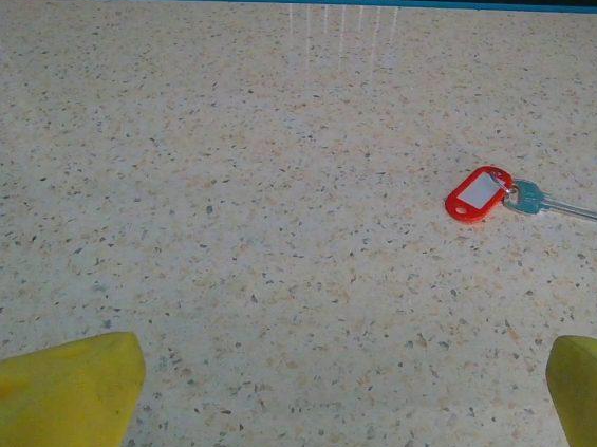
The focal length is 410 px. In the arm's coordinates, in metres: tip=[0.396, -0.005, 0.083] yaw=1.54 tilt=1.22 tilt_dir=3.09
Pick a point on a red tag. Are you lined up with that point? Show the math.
Red tag: pixel (481, 193)
Spot straight below the gripper: (328, 438)
Offset right in the image ≈ 0.079 m
Offset up in the image ≈ 0.121 m
Image right, in the arm's axes = (cos(yaw), sin(yaw)) = (cos(1.54), sin(1.54)) = (0.031, 1.000)
Image up, in the arm's axes = (-sin(yaw), cos(yaw)) = (-1.000, 0.031)
Move = offset right × image right + offset up × image up = 0.079 × (0.031, 1.000) + 0.121 × (-1.000, 0.031) = (-0.119, 0.083) m
New position = tip + move = (0.396, -0.005) + (-0.119, 0.083) = (0.277, 0.078) m
Length of the move = √((-0.119)² + 0.083²) = 0.145 m
Lined up (within 0.02 m)? 0.145 ≥ 0.02, so no
